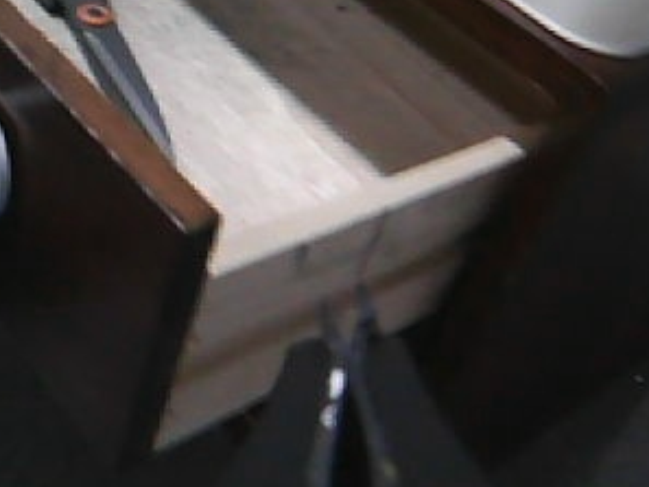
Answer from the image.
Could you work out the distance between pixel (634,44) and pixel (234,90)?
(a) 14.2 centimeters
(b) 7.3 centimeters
a

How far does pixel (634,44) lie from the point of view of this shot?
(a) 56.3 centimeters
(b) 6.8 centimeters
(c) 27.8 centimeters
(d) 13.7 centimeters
c

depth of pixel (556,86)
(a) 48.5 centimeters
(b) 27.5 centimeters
b

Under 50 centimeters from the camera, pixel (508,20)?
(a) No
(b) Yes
b

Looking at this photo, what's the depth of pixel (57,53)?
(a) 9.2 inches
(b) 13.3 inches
a

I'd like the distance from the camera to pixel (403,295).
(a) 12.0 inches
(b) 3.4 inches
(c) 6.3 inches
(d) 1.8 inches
a

